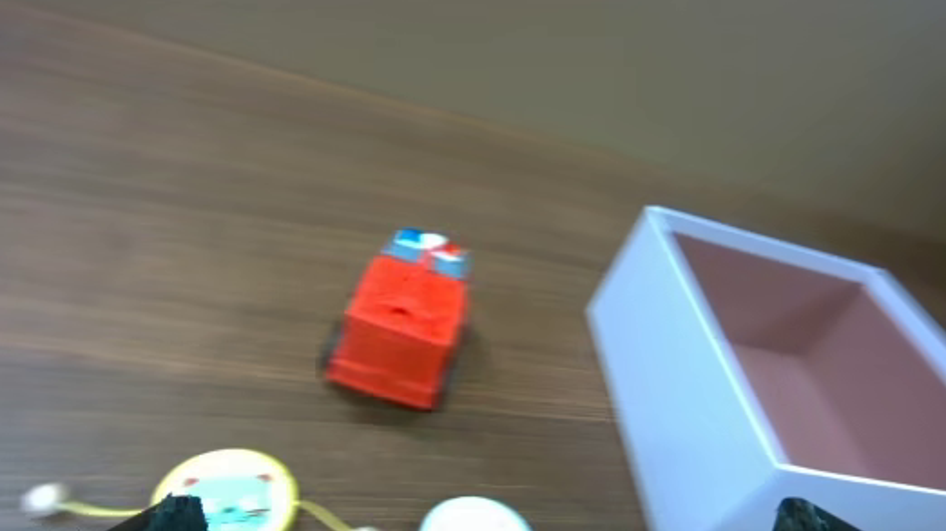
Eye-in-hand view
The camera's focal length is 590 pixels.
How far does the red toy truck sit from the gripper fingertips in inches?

6.6 inches

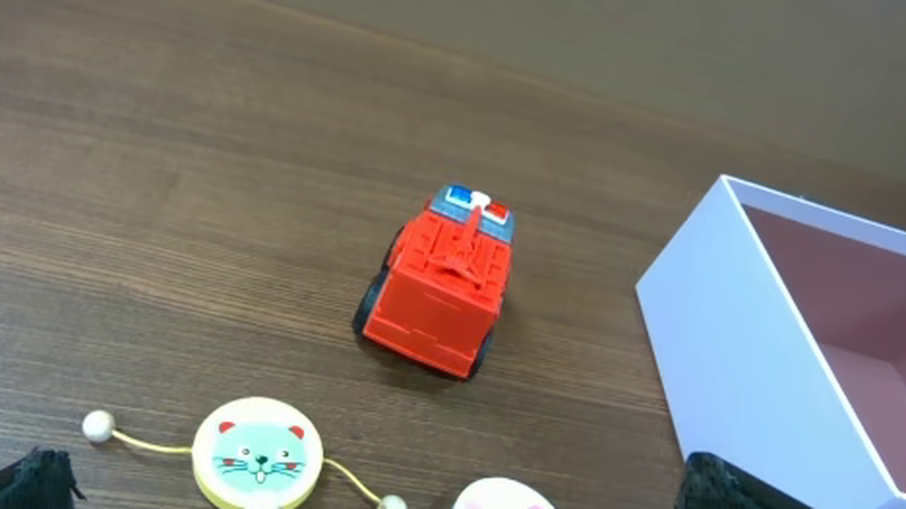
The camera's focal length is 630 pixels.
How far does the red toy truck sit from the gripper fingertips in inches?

6.7 inches

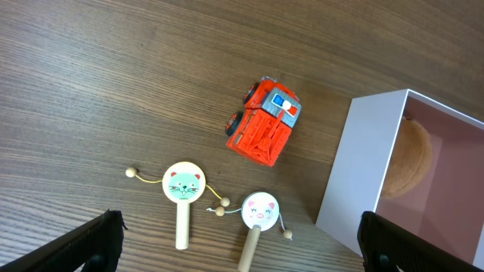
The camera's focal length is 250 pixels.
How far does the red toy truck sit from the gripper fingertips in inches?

6.3 inches

